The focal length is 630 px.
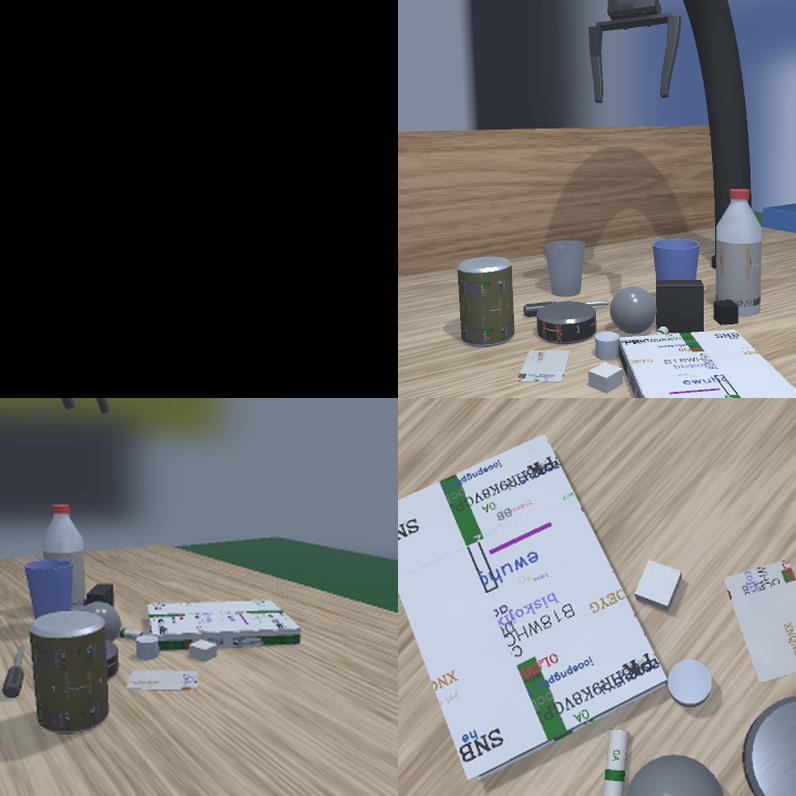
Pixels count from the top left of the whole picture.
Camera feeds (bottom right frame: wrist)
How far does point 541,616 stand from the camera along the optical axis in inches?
18.81

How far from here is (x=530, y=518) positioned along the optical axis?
500 millimetres

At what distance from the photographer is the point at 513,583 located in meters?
0.49

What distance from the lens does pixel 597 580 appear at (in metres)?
0.48

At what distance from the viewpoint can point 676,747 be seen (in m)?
0.47

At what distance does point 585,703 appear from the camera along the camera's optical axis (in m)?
0.46

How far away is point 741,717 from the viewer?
1.525 ft

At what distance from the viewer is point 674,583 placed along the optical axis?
1.573 ft

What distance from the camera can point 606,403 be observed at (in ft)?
1.80

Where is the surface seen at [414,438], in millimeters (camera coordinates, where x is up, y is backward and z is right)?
(140, -564, -160)
